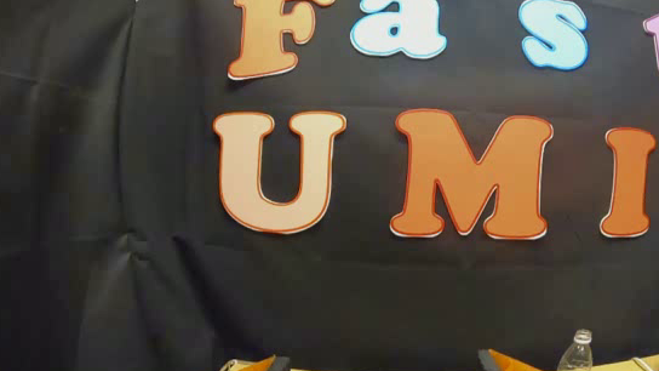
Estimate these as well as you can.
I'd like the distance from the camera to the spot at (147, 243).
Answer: The depth is 891mm.
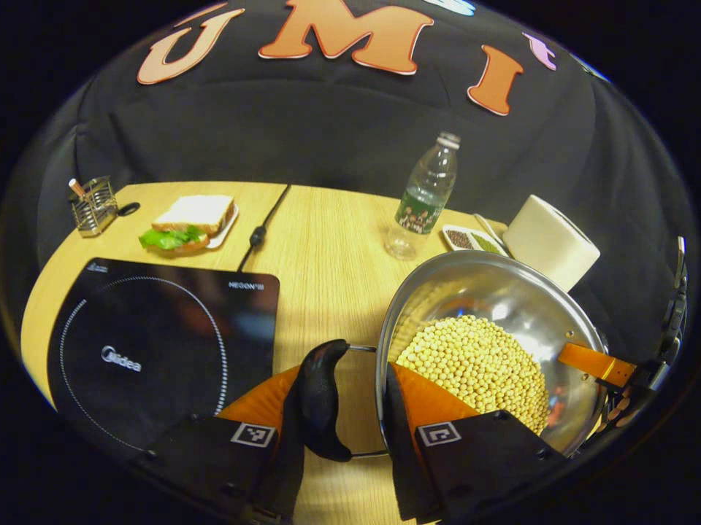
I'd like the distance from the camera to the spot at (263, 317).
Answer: The depth is 187mm.
